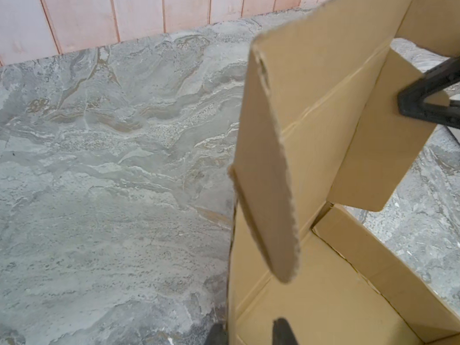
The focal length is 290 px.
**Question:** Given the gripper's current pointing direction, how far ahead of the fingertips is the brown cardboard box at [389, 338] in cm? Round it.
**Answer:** around 12 cm

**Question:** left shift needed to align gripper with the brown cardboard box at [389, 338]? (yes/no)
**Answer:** no

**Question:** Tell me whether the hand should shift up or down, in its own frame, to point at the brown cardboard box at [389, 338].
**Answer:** down

